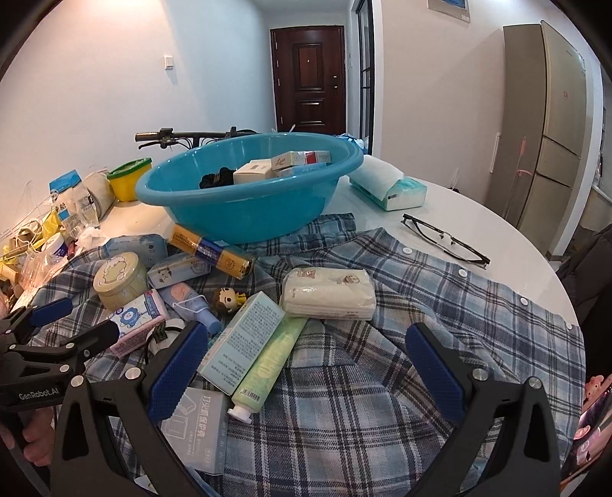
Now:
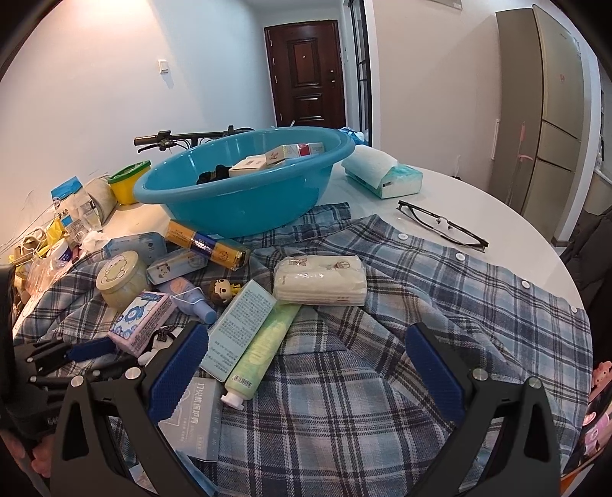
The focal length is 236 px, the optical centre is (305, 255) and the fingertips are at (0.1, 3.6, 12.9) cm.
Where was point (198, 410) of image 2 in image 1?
[205, 423]
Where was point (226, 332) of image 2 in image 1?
[234, 345]
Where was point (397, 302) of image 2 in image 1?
[403, 317]
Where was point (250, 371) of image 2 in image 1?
[258, 385]
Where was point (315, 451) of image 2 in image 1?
[323, 464]
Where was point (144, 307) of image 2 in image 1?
[144, 312]
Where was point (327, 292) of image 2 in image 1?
[336, 307]
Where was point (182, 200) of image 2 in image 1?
[187, 204]
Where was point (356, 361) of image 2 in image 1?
[364, 376]
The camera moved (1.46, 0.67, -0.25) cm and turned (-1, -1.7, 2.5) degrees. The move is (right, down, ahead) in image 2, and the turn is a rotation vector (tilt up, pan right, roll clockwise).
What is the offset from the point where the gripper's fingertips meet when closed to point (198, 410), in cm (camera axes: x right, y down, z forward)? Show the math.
Same point in image 1: (205, 423)
Lens distortion: too large to triangulate
Estimated depth ≈ 12.3 cm
Right of the camera ≈ -7.3 cm
Down from the camera ≈ 10.6 cm
From the fingertips = (right, down, depth) − fingertips = (-7.3, 10.6, 12.3) − (0.1, 3.6, 12.9) = (-7.4, 7.0, -0.6) cm
Between the fingers? no
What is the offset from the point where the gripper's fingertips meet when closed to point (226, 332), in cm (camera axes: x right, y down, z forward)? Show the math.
Same point in image 1: (234, 345)
Lens distortion: small
Without the rotation = (234, 345) rotated by (1, 1.7, -2.5) degrees = (246, 342)
Parallax in x = 246 − 226 = 20 px
Pixels from centre = 246 − 305 = -59 px
Depth = (focal length × move right − pixels from centre × move ahead) / parallax = (236 × 1.46 − (-59) × (-0.25)) / 20 = (344.56 − 14.75) / 20 = 329.81 / 20 = 16.5 cm
Right of the camera ≈ -6.0 cm
Down from the camera ≈ 5.8 cm
From the fingertips = (right, down, depth) − fingertips = (-6.0, 5.8, 16.5) − (0.1, 3.6, 12.9) = (-6.1, 2.2, 3.6) cm
Between the fingers? no
